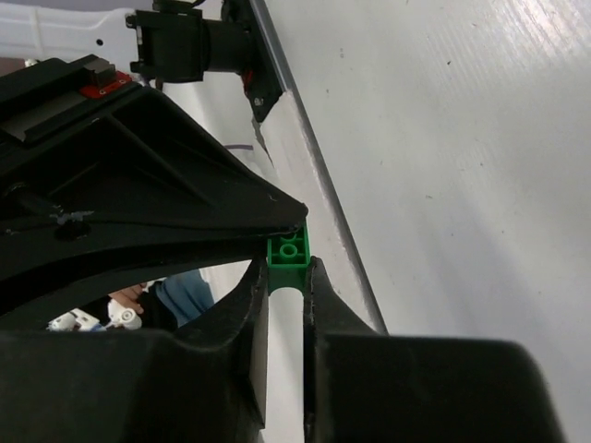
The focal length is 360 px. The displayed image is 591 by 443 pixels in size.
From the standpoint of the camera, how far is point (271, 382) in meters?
0.66

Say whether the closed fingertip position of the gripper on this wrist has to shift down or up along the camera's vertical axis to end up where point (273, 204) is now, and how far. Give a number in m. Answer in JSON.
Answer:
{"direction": "up", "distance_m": 0.024}

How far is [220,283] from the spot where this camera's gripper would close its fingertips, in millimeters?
699

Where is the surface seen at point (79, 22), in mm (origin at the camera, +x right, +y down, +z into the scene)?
(-227, -201, 365)

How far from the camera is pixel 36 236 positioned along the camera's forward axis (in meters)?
0.10

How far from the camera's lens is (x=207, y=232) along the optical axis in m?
0.13

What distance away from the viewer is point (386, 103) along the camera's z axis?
12.07 inches

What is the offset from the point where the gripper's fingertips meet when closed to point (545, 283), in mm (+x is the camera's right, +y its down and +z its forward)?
(154, 21, 71)

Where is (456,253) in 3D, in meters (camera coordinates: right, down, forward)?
(0.116, 0.025, 0.272)

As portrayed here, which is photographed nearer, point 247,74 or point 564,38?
point 564,38

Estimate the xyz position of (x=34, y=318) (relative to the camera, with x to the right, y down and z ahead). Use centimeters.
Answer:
(-9.0, 3.3, 12.0)

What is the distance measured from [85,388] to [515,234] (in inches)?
9.96

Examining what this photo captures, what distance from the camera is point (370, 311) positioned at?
370mm

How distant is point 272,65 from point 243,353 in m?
0.41

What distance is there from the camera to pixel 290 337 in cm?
56.1

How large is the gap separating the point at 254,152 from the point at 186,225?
0.45 meters

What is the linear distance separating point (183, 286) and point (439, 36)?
3.004 feet

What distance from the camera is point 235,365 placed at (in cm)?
7.9

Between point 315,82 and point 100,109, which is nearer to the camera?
point 100,109

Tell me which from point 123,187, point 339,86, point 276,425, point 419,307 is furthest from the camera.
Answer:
point 276,425

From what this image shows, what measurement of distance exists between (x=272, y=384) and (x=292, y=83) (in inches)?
20.14

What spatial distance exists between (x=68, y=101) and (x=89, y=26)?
32.3 cm

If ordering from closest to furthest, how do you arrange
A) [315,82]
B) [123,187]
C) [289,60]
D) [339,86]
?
[123,187] < [339,86] < [315,82] < [289,60]

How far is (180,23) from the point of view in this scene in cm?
39.6

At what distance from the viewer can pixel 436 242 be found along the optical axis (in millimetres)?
286

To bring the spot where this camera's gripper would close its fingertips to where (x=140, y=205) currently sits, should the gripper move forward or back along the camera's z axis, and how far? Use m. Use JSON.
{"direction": "back", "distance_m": 0.026}

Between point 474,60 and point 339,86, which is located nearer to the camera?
point 474,60
